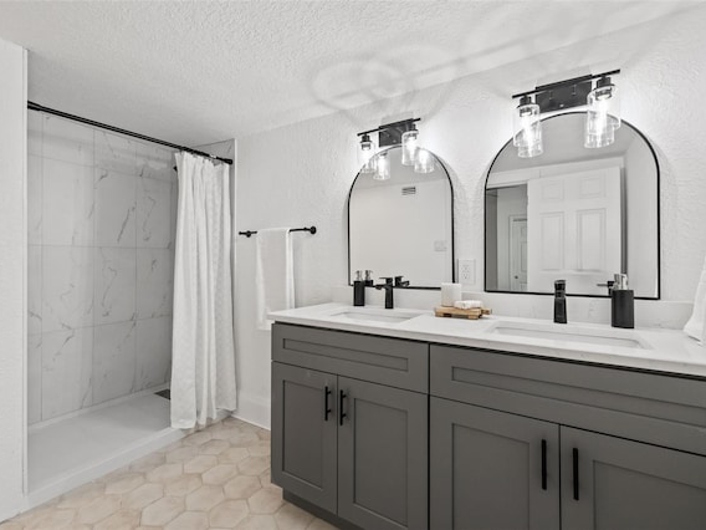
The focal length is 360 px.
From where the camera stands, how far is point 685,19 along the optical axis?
4.82 feet

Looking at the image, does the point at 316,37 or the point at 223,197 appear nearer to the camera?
the point at 316,37

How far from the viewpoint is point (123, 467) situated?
2.20m

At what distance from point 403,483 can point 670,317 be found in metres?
1.28

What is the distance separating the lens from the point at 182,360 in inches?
102

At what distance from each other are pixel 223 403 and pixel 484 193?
2.44 metres

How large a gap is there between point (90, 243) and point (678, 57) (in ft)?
12.1

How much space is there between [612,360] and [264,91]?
2109mm

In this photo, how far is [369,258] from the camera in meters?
2.29

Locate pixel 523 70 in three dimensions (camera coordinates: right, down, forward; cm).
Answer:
(83, -95, 178)

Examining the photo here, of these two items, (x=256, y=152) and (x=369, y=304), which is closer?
(x=369, y=304)

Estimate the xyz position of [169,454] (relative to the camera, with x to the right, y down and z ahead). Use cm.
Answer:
(-119, 123, 235)

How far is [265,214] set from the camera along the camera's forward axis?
2767 mm

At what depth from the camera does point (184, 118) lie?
8.33 ft

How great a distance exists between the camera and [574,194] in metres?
1.69

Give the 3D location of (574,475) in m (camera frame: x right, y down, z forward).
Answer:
(0.69, 0.66, 1.15)

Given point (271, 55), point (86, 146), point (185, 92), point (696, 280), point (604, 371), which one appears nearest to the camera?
point (604, 371)

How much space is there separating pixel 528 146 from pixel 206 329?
2.40 meters

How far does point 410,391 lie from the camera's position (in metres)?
1.47

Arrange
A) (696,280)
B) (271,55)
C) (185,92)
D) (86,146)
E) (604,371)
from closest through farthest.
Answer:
(604,371) → (696,280) → (271,55) → (185,92) → (86,146)

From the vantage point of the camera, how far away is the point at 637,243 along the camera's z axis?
157cm

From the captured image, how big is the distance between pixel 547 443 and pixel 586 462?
0.36 ft

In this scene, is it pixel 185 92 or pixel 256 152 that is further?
pixel 256 152
